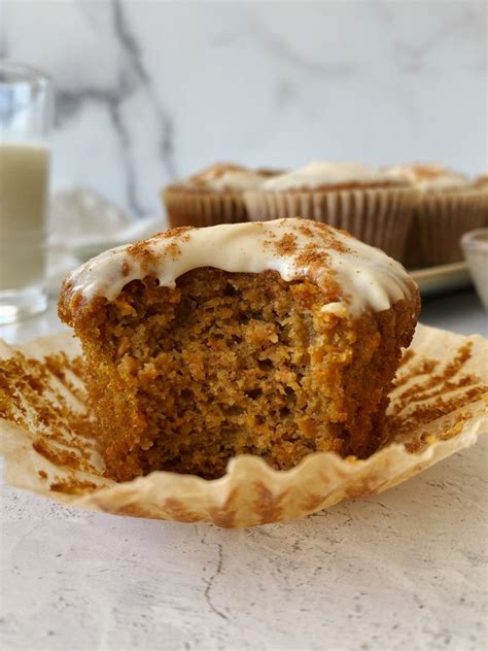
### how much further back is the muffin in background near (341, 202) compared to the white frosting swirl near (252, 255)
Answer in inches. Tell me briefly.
Depth difference is 7.2 inches.

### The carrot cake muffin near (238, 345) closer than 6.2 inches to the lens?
No

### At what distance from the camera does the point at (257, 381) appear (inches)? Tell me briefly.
Close to 10.0 inches.

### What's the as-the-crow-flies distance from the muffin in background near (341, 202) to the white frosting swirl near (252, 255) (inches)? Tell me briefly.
The distance is about 7.4 inches.

